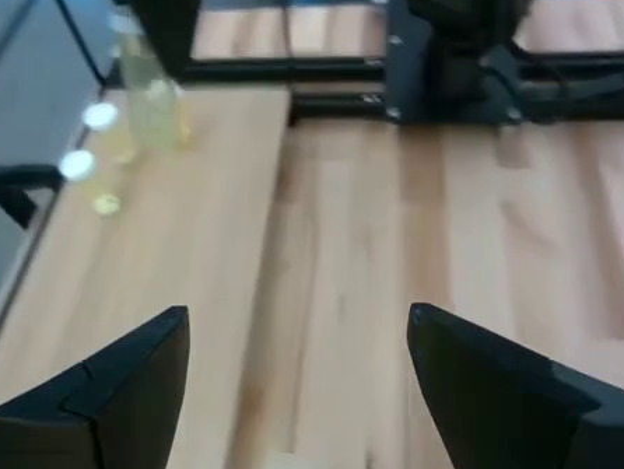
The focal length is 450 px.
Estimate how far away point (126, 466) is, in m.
0.070
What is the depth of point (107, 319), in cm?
34.5
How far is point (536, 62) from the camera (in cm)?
44.1
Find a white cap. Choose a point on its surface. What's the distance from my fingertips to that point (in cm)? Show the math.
Where the fingertips would meet: pixel (298, 326), depth ≈ 11.0 cm
White cap: pixel (79, 160), depth ≈ 34.7 cm
Forward = object depth - fingertip depth = 34.7 - 11.0 = 23.7 cm
Right of the fingertips ≈ -14.7 cm
Down from the fingertips ≈ -8.6 cm
Distance = √(forward² + right² + down²) = √(23.7² + (-14.7)² + (-8.6)²) = 29.2 cm
